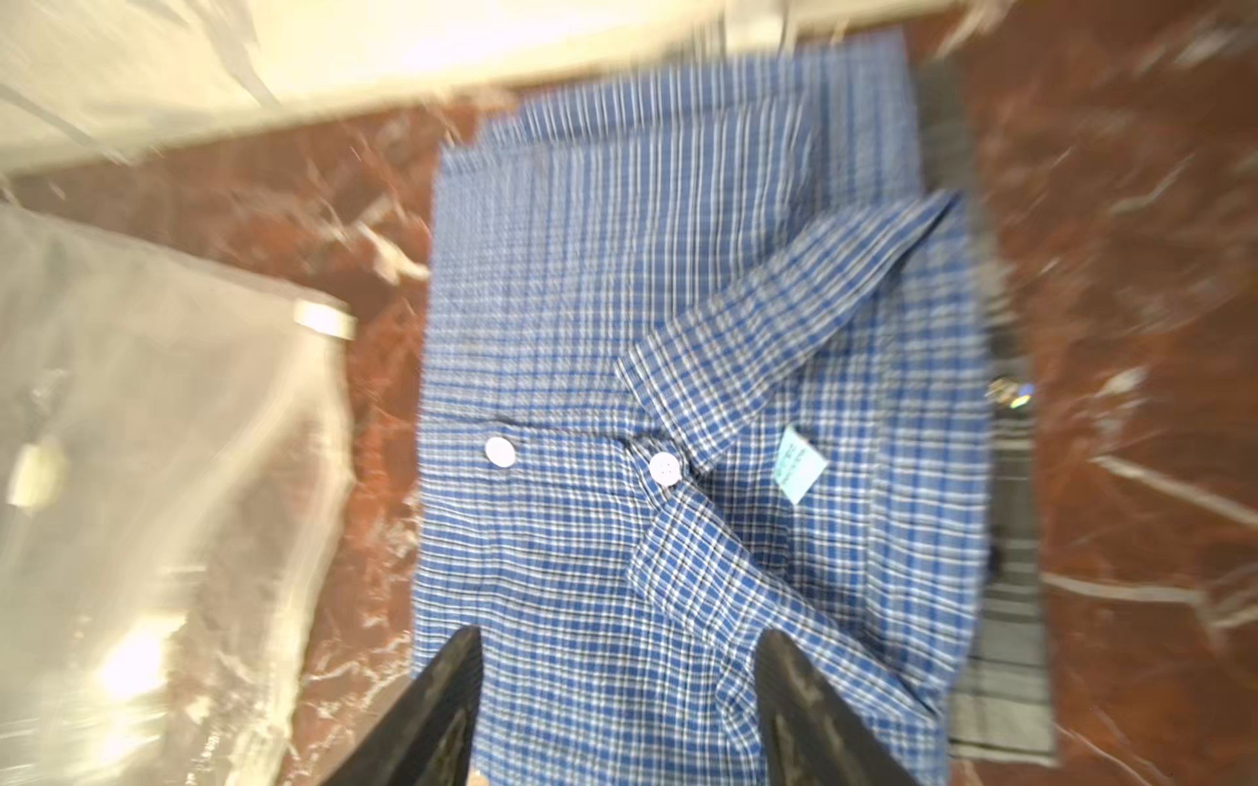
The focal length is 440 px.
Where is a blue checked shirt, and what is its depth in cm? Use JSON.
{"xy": [701, 268], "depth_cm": 18.2}
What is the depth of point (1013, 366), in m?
0.198
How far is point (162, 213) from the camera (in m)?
0.332
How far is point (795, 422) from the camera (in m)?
0.168
